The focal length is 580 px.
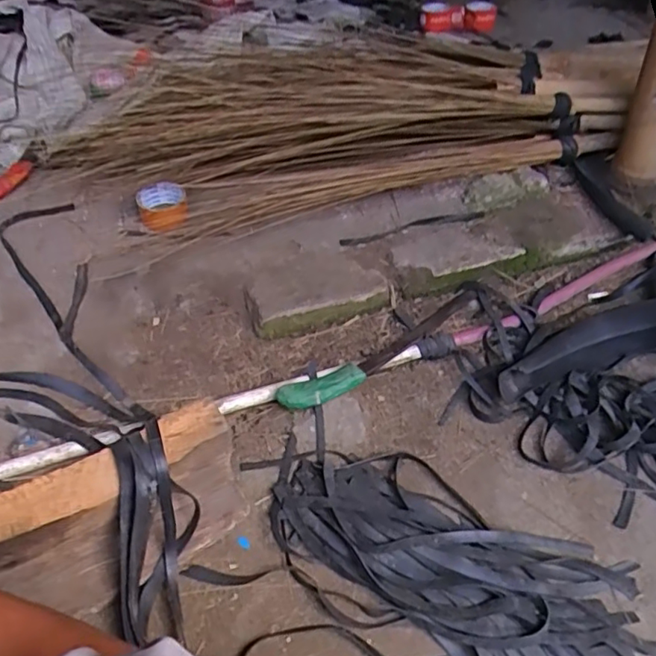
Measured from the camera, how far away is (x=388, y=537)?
2.143ft

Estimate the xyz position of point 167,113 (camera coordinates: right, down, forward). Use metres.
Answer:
(-0.246, -0.329, 0.883)

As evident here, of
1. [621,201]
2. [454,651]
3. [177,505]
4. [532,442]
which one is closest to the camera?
[454,651]

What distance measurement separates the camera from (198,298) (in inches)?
33.79

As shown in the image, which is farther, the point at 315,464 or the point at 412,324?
the point at 412,324

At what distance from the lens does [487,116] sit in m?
0.983

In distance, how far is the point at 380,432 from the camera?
2.519 ft

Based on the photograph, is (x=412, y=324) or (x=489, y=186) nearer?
(x=412, y=324)

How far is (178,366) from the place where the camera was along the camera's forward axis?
0.815m

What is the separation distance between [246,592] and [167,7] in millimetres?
998

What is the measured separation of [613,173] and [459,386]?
1.743ft

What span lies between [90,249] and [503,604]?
0.754m

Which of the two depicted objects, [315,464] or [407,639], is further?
[315,464]

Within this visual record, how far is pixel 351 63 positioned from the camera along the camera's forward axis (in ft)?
3.345

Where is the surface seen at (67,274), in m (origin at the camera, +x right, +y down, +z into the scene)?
(-0.405, -0.084, 0.893)

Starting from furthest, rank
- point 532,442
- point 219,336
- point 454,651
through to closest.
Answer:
1. point 219,336
2. point 532,442
3. point 454,651

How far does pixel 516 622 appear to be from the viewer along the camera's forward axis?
585 mm

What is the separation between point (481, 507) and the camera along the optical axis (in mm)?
692

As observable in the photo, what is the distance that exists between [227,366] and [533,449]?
0.427m

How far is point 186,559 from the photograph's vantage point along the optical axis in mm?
649

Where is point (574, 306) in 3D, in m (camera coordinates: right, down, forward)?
(0.385, -0.034, 0.909)

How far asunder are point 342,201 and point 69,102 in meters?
0.510

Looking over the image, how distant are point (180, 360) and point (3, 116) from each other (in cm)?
58.1
